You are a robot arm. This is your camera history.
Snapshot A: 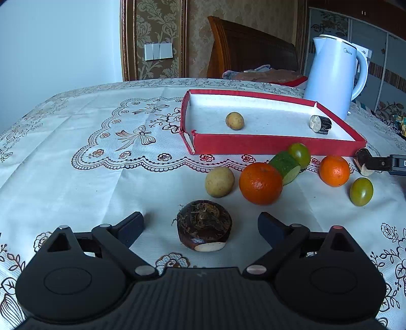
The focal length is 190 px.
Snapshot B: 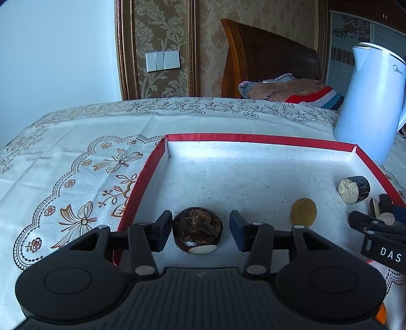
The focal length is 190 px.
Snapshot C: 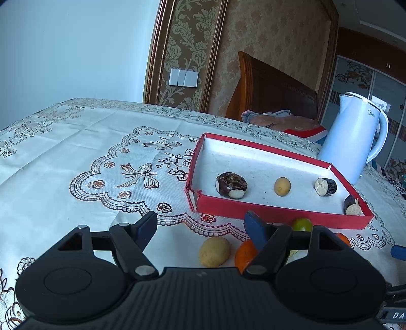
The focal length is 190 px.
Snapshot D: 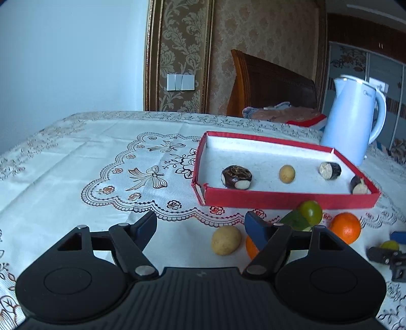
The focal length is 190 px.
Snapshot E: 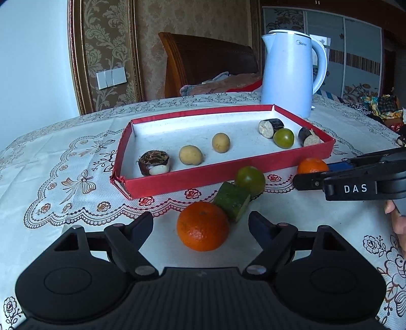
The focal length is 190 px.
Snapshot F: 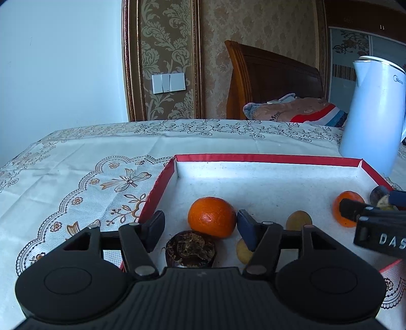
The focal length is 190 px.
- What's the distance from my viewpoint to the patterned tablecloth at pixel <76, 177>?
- Approximately 275 millimetres.
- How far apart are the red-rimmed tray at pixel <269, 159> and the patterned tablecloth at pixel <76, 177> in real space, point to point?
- Just about 310 millimetres.
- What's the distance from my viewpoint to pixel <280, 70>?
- The depth is 1292 millimetres.
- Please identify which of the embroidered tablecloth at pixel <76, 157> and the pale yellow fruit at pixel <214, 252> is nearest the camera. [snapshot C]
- The pale yellow fruit, by the look of it.
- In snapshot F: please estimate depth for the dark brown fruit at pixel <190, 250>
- Somewhere near 136 millimetres.
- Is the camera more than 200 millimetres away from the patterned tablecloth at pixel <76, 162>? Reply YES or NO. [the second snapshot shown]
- YES
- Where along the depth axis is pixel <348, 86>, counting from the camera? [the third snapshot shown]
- 2476 millimetres or so.
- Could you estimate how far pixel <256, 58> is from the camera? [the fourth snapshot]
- I'd estimate 1255 millimetres.
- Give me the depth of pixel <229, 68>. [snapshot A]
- It's roughly 1166 millimetres from the lens.
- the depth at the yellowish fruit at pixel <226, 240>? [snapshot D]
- Roughly 163 millimetres from the viewpoint.
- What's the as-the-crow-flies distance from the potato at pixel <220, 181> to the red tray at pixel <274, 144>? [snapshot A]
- Roughly 104 millimetres in a straight line.
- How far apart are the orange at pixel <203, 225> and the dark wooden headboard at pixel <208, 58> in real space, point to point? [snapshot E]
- Straight line: 1583 millimetres.
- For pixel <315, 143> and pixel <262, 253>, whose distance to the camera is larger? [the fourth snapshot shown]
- The farther one is pixel <315, 143>.
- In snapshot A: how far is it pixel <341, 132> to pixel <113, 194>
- Around 416 millimetres.
